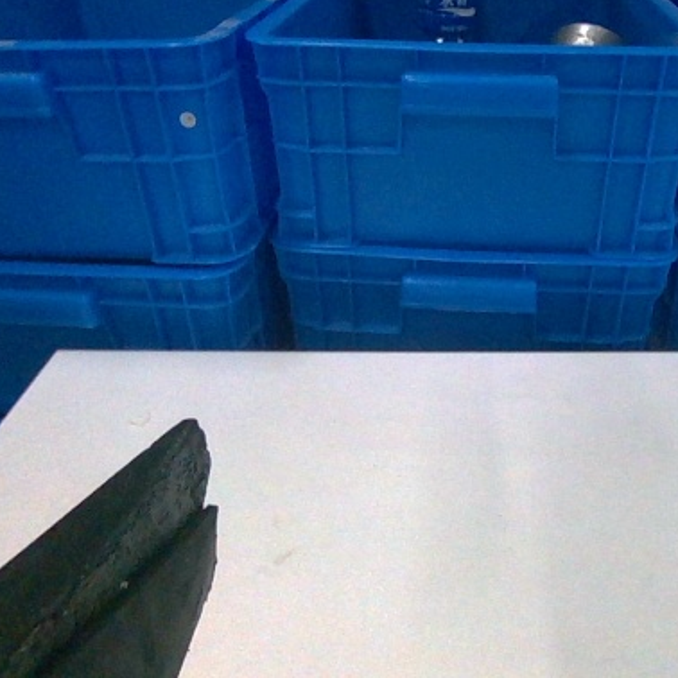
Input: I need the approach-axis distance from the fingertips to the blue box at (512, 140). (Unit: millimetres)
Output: about 398 mm
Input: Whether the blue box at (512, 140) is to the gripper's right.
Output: yes
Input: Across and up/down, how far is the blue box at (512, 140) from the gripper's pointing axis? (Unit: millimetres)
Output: right 38 mm, then down 109 mm
